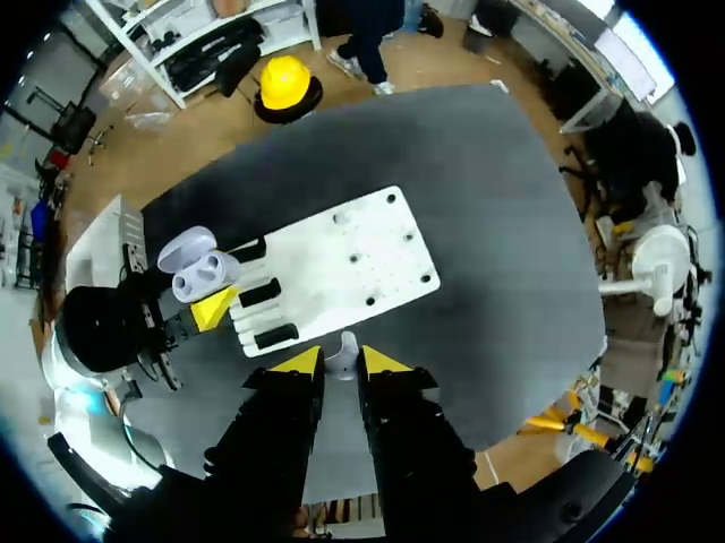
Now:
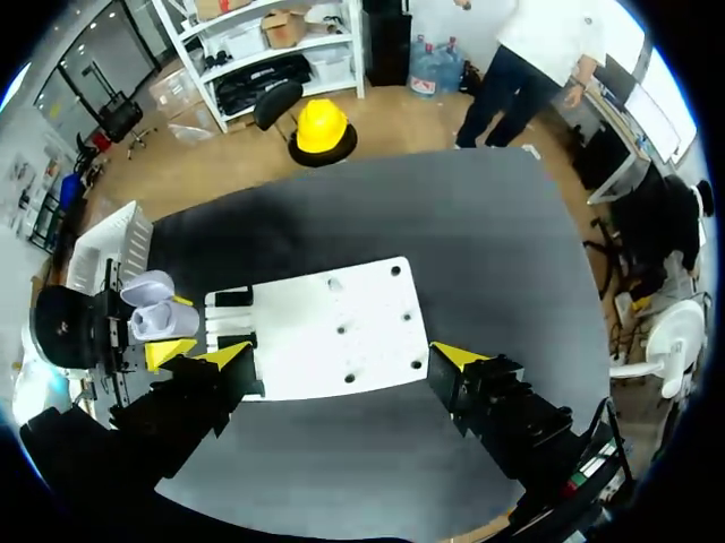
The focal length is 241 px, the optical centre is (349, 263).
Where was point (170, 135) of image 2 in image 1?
[129, 127]
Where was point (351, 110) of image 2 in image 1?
[311, 62]
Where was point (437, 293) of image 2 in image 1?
[431, 214]
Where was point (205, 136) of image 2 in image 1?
[165, 118]
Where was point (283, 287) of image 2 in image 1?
[293, 231]
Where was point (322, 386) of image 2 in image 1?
[347, 313]
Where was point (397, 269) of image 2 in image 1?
[392, 197]
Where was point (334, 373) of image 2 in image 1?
[355, 300]
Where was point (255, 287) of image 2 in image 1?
[267, 237]
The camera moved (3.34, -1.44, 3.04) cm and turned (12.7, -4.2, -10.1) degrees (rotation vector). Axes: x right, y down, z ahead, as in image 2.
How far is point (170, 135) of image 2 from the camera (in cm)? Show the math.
Match in image 1: (129, 127)
Lens distortion: too large to triangulate
Depth ≈ 173.8 cm
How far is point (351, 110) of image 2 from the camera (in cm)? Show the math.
Match in image 1: (311, 62)
Lens distortion: too large to triangulate
Depth ≈ 151.0 cm
